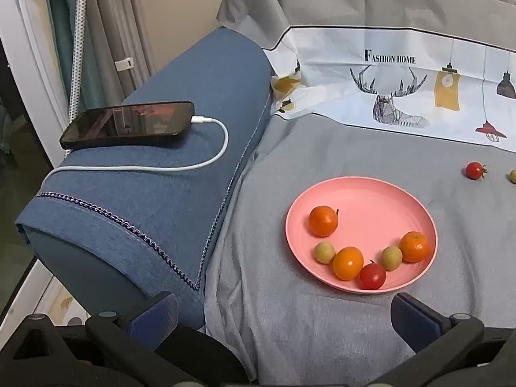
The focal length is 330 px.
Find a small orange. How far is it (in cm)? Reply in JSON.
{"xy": [413, 244], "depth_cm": 38.0}
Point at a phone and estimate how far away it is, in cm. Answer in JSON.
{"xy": [157, 123], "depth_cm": 33.8}
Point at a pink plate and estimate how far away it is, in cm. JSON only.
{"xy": [377, 212], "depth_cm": 45.7}
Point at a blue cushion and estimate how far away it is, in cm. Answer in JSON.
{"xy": [154, 226], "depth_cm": 28.5}
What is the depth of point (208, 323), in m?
0.33
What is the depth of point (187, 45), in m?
0.95
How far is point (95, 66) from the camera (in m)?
0.71
